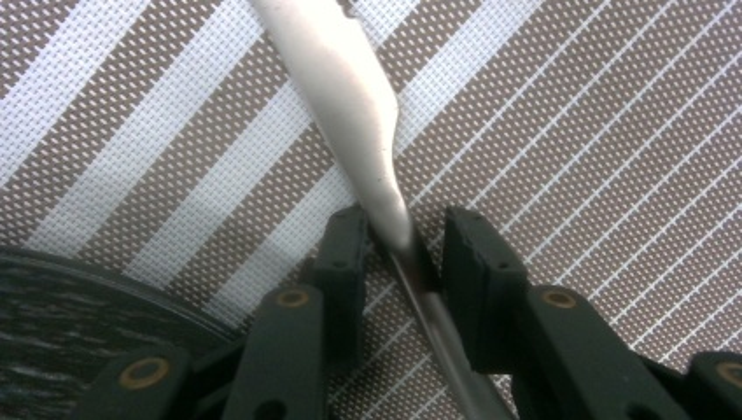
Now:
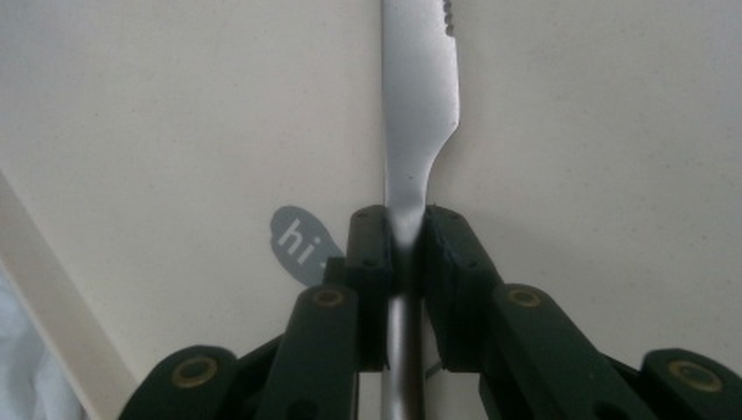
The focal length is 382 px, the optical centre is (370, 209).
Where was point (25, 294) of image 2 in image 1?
out of view
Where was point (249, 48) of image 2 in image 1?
out of view
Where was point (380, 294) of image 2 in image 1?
on the gripper
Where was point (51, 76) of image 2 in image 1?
out of view
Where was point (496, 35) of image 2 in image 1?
out of view
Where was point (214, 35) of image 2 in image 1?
out of view
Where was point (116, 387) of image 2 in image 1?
out of view
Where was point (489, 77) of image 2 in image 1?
out of view
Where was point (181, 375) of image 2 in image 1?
on the gripper
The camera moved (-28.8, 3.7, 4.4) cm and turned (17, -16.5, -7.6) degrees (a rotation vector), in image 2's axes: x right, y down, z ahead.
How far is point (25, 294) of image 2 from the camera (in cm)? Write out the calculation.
Match in image 1: out of view, so can't triangulate
Estimated depth ≈ 12.8 cm
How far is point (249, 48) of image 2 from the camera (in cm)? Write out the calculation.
Match in image 1: out of view, so can't triangulate
Estimated depth ≈ 12.7 cm
